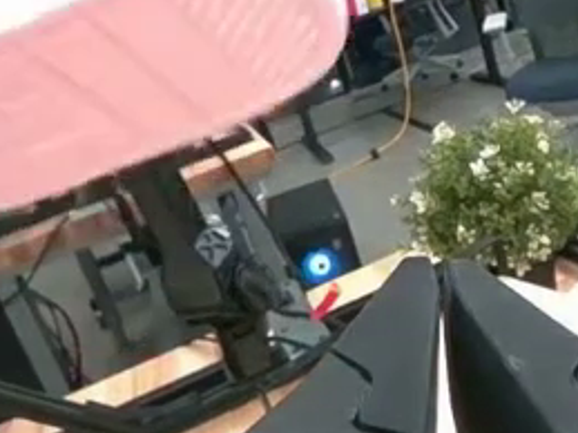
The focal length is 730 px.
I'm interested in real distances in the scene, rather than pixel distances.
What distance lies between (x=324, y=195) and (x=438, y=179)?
1.71 metres

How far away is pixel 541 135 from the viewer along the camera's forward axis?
627mm

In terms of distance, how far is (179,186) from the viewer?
0.70m

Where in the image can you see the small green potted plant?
(507, 190)

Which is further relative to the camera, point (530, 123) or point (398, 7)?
point (398, 7)

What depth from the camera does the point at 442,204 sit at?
645 millimetres

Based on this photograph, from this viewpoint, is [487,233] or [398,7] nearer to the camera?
[487,233]

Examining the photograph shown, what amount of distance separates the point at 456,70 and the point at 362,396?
16.699 feet

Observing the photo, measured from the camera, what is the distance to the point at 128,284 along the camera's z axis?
3219 millimetres

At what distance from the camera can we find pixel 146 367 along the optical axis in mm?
911

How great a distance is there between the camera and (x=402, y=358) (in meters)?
0.07

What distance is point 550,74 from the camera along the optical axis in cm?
292.3

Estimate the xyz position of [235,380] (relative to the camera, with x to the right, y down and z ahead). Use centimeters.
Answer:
(-5.3, 16.9, 78.5)

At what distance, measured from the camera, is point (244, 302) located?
754 mm

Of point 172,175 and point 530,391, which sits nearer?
point 530,391

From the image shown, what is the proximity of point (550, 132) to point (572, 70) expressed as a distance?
2.46m

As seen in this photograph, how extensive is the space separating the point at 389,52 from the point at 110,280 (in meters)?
2.51

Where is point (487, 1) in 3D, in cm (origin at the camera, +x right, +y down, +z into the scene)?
(130.3, -141.6, 457.5)
